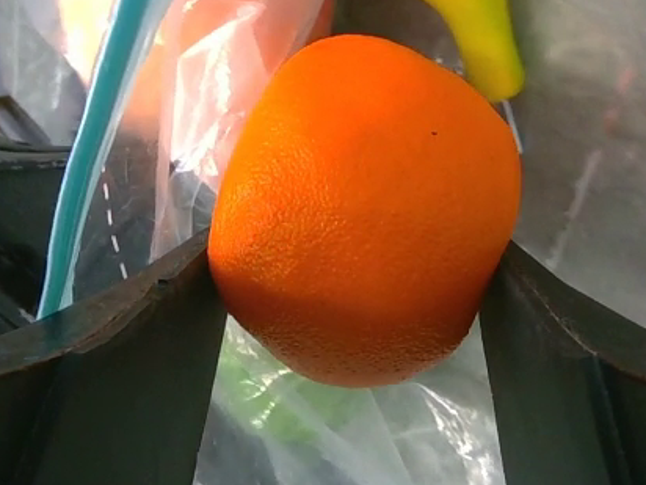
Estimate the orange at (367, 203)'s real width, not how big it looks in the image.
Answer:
about 5.6 centimetres
